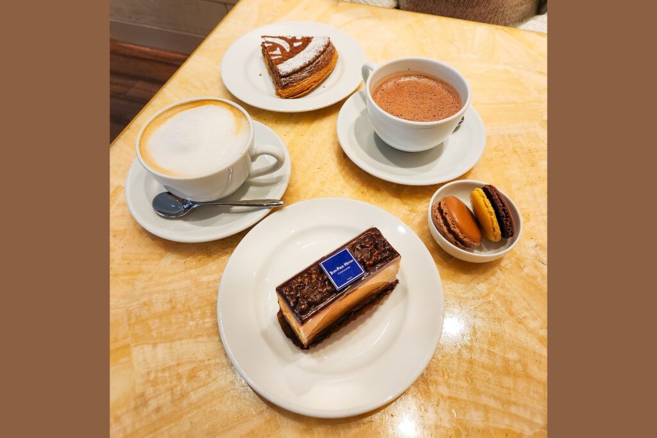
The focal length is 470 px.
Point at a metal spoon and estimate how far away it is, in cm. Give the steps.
Location: (185, 206)
Edges: (153, 204), (282, 202)
Size in the image = √((282 − 153)² + (204 − 202)²) = 129 px
Actual size ≈ 13.1 cm
Distance from the camera = focal length × actual size / size in the image = 470 × 13.1 / 129 = 47.7 cm
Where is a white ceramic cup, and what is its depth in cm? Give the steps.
Location: (222, 170)
Edges: (147, 170), (284, 158)
Size in the image = √((284 − 147)² + (170 − 158)²) = 138 px
Actual size ≈ 13.3 cm
Distance from the camera = focal length × actual size / size in the image = 470 × 13.3 / 138 = 45.3 cm
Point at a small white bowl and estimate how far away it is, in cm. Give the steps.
Location: (486, 244)
Edges: (438, 189), (503, 254)
Size in the image = √((503 − 438)² + (254 − 189)²) = 92 px
Actual size ≈ 9.1 cm
Distance from the camera = focal length × actual size / size in the image = 470 × 9.1 / 92 = 46.5 cm
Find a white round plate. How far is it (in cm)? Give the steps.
Location: (349, 349)
Edges: (226, 265), (430, 359)
Size in the image = √((430 − 226)² + (359 − 265)²) = 225 px
Actual size ≈ 19.6 cm
Distance from the camera = focal length × actual size / size in the image = 470 × 19.6 / 225 = 40.9 cm
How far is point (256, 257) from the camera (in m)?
0.444
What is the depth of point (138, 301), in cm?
44.7
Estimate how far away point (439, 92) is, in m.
0.519
